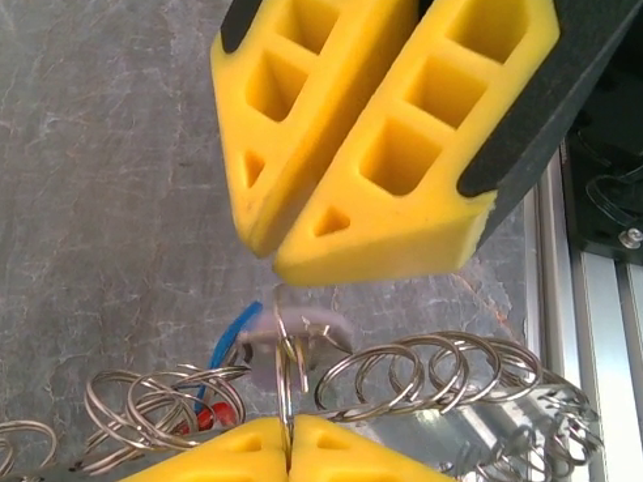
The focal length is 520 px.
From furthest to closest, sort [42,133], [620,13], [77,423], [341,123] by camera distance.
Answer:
[42,133] > [77,423] > [341,123] > [620,13]

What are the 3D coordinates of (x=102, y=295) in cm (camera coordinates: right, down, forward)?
(-12.1, 3.0, 27.6)

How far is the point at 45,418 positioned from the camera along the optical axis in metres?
0.23

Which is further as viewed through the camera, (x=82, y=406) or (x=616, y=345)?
(x=616, y=345)

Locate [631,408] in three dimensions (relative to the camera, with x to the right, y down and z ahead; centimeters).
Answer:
(16.9, 9.1, 29.0)

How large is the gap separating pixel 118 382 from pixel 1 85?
253 millimetres

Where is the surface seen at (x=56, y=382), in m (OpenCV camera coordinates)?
(-0.132, 0.070, 0.244)

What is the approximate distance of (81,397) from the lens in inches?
9.53

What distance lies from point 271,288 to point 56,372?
0.12m

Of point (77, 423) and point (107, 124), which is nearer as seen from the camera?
point (77, 423)

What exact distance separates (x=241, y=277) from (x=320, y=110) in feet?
0.71

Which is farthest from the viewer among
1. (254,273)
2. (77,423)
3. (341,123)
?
(254,273)

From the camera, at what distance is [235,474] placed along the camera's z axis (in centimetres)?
7.0

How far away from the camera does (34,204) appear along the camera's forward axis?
0.30 metres

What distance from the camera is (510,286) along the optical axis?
32.4 centimetres

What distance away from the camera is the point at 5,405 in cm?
23.3

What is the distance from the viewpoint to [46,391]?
0.790 ft

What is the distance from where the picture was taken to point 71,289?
27.4 centimetres

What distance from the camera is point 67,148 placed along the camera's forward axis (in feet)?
1.09

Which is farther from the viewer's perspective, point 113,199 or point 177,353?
point 113,199

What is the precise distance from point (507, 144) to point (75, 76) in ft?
1.25

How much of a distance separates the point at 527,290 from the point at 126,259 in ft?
0.80

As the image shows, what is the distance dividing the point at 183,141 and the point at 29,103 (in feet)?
0.38
